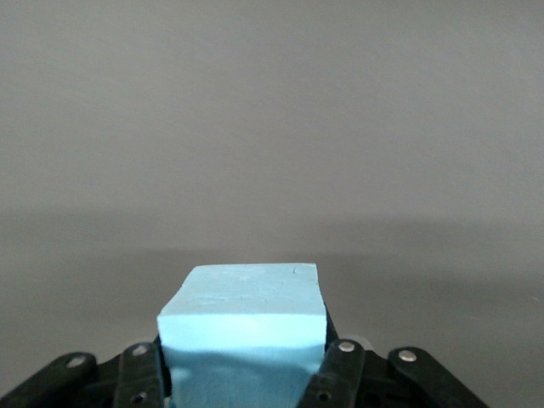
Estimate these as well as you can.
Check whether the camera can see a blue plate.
no
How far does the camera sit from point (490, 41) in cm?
26.8
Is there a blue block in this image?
yes
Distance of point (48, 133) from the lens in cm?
28.7
